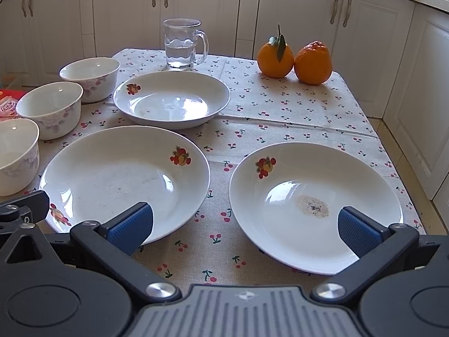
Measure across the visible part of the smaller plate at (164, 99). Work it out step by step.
Real size ~ 17.7 cm
Edge pixels: (113, 100), (229, 100)
Size in the image = 229 - 113 = 116 px
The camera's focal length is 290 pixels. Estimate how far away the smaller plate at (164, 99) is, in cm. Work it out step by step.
Distance = focal length * real size / size in the image = 290 * 17.7 / 116 = 44.2 cm
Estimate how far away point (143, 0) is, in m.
1.193
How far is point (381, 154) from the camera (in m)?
0.409
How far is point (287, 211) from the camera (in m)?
0.294
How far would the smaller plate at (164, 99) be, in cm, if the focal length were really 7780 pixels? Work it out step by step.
Distance = focal length * real size / size in the image = 7780 * 17.7 / 116 = 1187.1 cm
